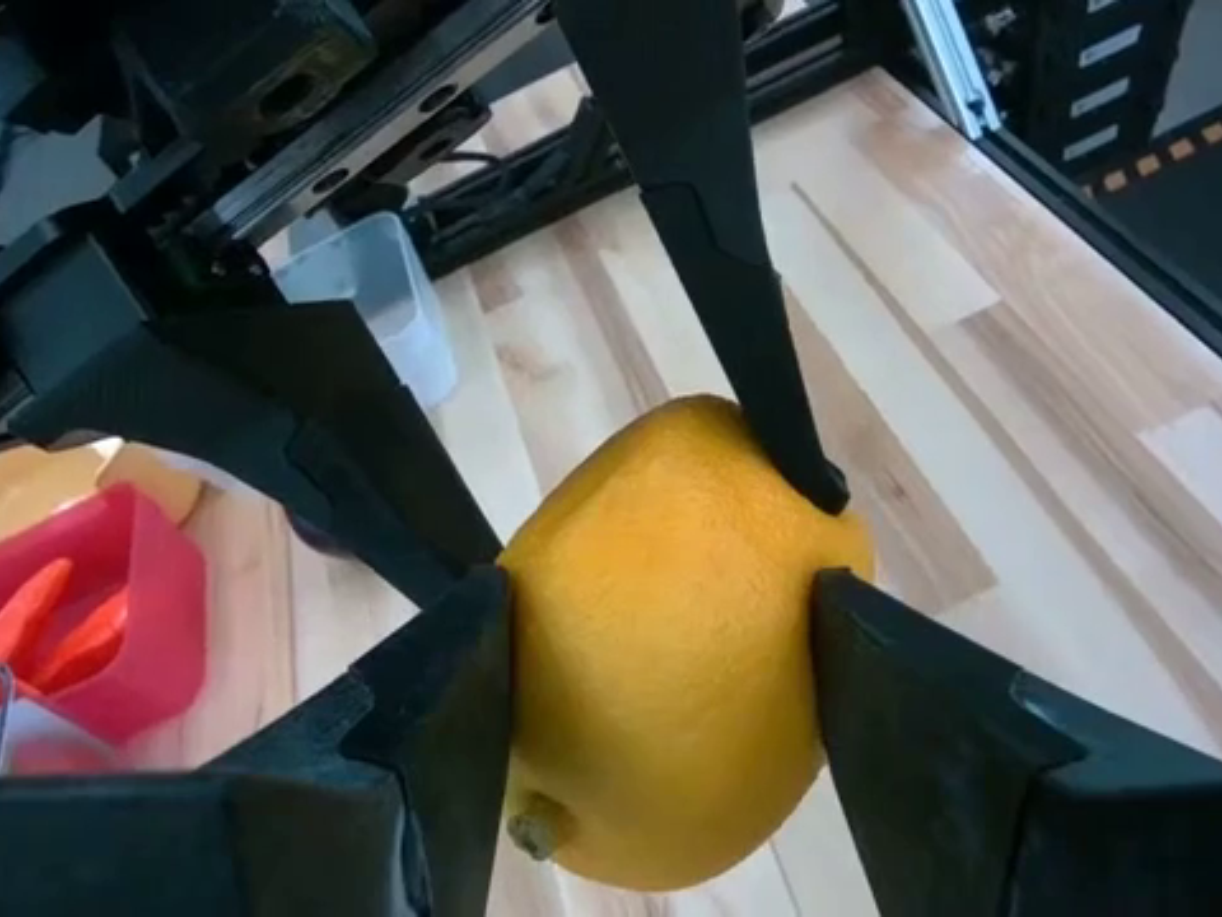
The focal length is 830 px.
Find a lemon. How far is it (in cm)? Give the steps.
Location: (670, 548)
Endpoints: (515, 601), (810, 680)
Size in pixels = √((810 - 515)² + (680 - 601)²) = 305 px
True size ≈ 3.6 cm
Distance from the camera = focal length · true size / size in pixels = 830 · 3.6 / 305 = 9.8 cm
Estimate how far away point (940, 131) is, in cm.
51.1
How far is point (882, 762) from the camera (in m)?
0.083
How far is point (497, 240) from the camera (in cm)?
58.4
